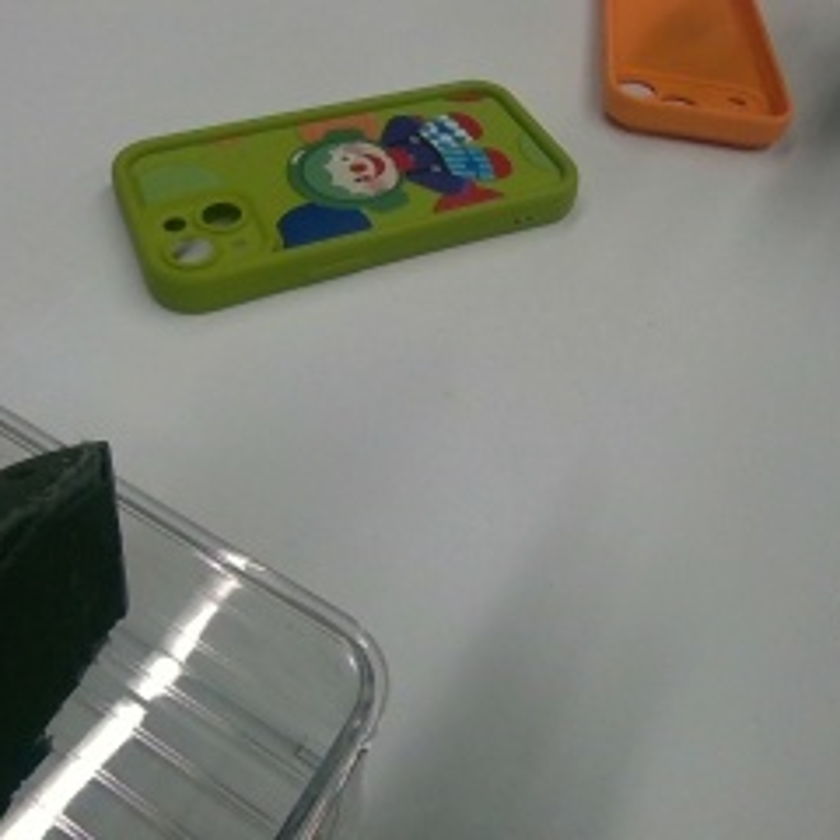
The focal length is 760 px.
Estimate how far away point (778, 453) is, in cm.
21.3
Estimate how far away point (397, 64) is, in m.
0.321
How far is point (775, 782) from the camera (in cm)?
16.0
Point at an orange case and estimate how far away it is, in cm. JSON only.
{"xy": [694, 78], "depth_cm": 32.7}
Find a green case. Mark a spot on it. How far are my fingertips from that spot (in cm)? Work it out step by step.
Where the fingertips would meet: pixel (492, 463), depth ≈ 11.2 cm
Green case: pixel (271, 201), depth ≈ 24.5 cm
Forward = object depth − fingertip depth = 24.5 − 11.2 = 13.3 cm
Right of the fingertips ≈ -5.9 cm
Down from the fingertips ≈ -7.7 cm
Distance = √(forward² + right² + down²) = √(13.3² + (-5.9)² + (-7.7)²) = 16.5 cm
